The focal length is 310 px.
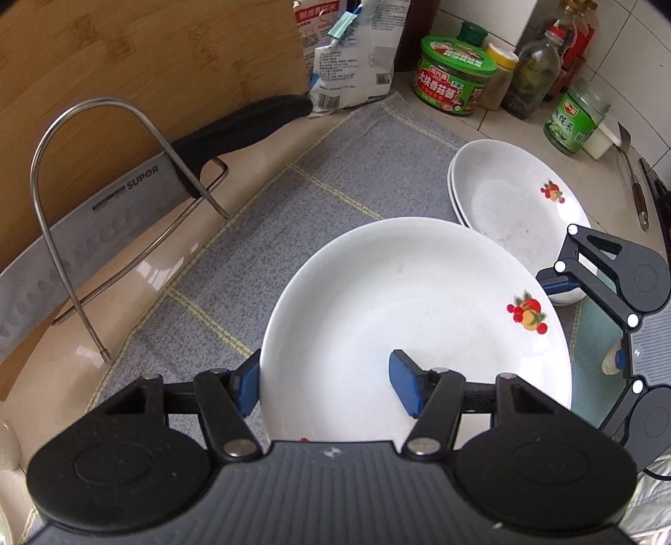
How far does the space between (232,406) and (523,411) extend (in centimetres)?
8.6

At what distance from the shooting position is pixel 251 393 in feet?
0.37

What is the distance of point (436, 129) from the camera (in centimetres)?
32.3

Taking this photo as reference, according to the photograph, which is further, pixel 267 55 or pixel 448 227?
pixel 267 55

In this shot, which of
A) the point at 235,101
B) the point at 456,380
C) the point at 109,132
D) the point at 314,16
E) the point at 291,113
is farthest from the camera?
the point at 314,16

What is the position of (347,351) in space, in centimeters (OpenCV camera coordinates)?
(0.7, 3.5, 15.2)

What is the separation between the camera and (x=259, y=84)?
7.99 inches

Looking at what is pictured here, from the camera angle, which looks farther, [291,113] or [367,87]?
[367,87]

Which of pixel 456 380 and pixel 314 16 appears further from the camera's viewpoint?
pixel 314 16

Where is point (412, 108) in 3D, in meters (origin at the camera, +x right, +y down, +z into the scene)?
(0.098, -0.209, 0.329)

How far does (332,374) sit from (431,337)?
0.06m

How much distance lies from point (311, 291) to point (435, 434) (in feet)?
0.31

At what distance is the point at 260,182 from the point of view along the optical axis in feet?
0.85

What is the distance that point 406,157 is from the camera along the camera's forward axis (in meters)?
0.29

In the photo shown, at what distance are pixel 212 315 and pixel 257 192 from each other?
11.1 cm

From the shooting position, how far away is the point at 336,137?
293 mm

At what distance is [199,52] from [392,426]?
9.77 inches

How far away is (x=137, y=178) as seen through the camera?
0.483 ft

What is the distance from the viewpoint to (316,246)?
0.24 metres

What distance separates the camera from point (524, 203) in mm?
280

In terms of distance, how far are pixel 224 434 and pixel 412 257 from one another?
0.13 metres

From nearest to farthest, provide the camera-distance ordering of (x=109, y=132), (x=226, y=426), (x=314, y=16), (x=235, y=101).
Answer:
(x=226, y=426) → (x=109, y=132) → (x=235, y=101) → (x=314, y=16)

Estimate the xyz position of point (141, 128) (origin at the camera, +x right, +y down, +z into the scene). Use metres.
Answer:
(-0.112, -0.090, 0.142)
